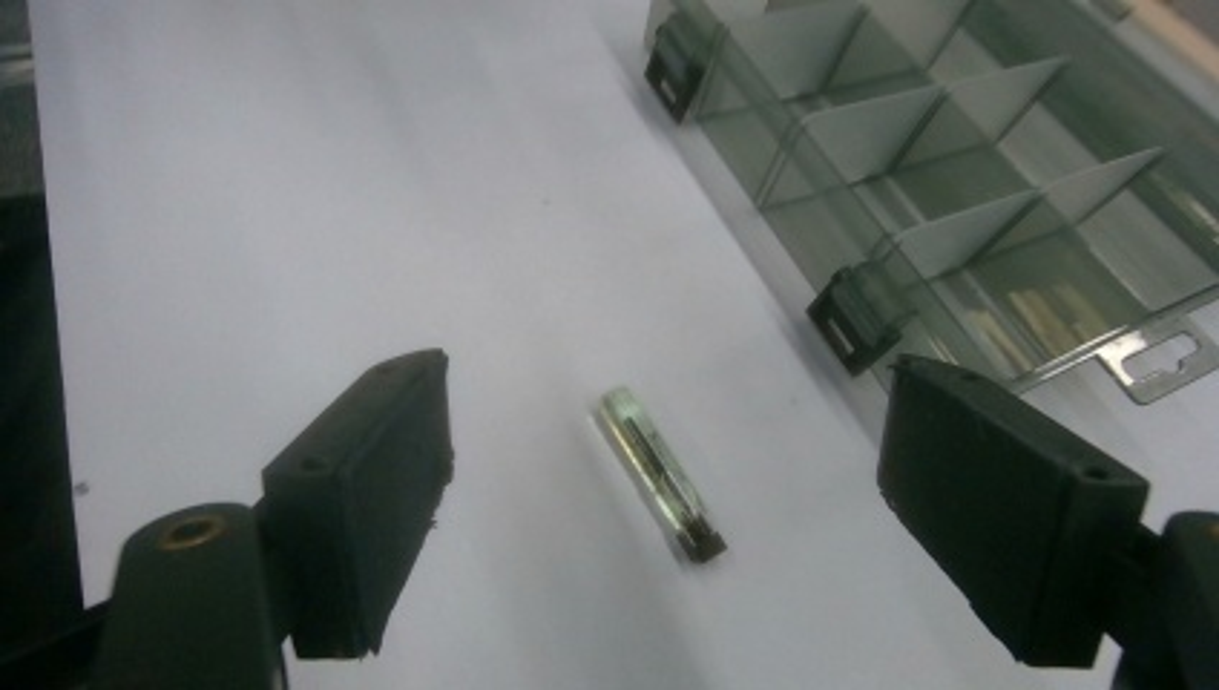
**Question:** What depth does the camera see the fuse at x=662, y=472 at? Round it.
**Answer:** I'd say 17 centimeters.

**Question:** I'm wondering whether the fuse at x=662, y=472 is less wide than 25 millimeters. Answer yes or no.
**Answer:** Yes

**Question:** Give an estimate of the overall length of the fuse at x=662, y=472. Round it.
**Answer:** Roughly 5 centimeters at its longest.

